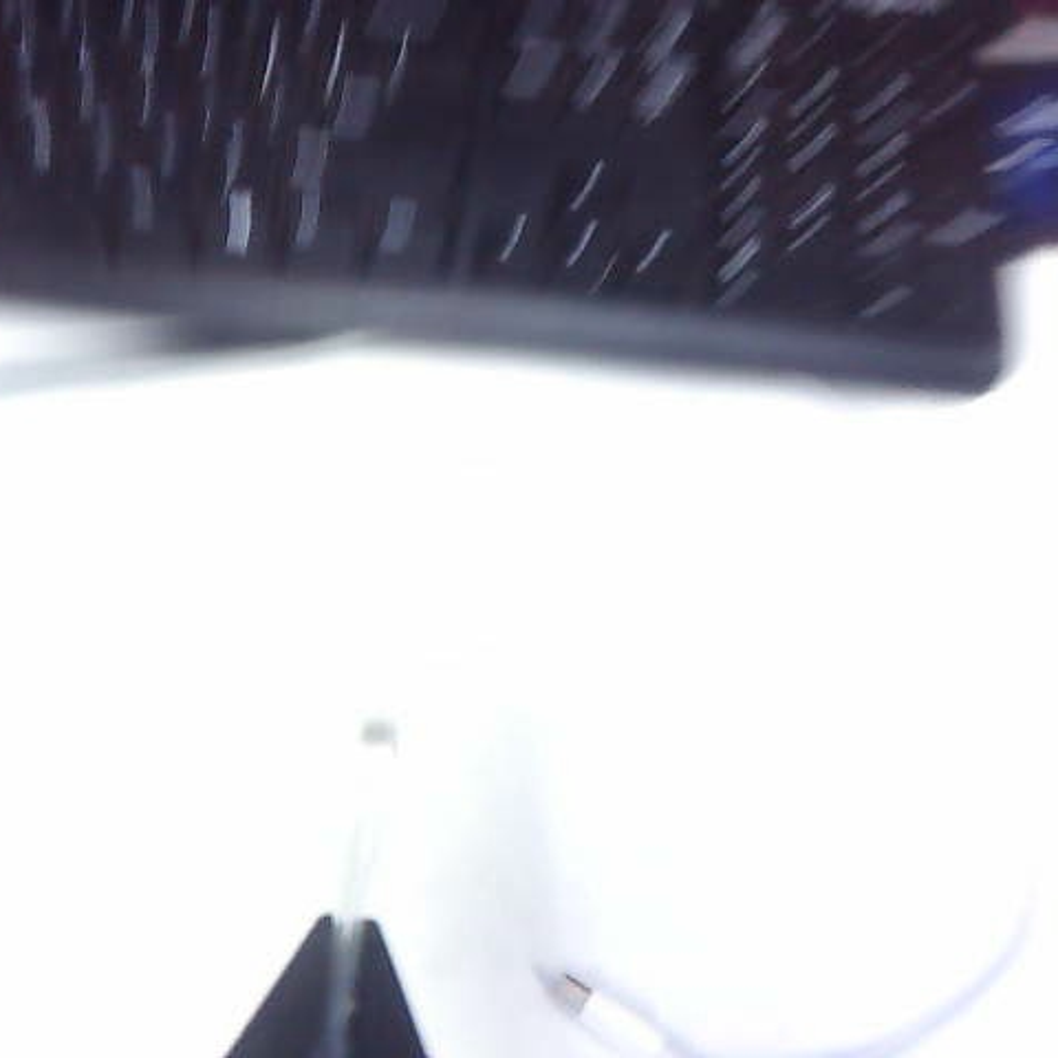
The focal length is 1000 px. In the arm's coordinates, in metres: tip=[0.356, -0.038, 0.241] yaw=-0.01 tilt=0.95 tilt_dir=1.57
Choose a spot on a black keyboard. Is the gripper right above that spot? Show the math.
Black keyboard: pixel (713, 181)
Going straight down, the gripper lands at: (404, 982)
Gap right in the picture ≈ 0.078 m
Gap up in the picture ≈ 0.203 m
Picture right, in the arm's axes = (cos(yaw), sin(yaw)) = (cos(-0.01), sin(-0.01)) = (1.000, -0.010)
Picture up, in the arm's axes = (-sin(yaw), cos(yaw)) = (0.010, 1.000)
Move = gap right × picture right + gap up × picture up = 0.078 × (1.000, -0.010) + 0.203 × (0.010, 1.000) = (0.080, 0.202) m
Goal = tip + move = (0.356, -0.038) + (0.080, 0.202) = (0.436, 0.164) m
Distance to move = √(0.080² + 0.202²) = 0.217 m
Lined up (within 0.02 m)? 0.217 ≥ 0.02, so no
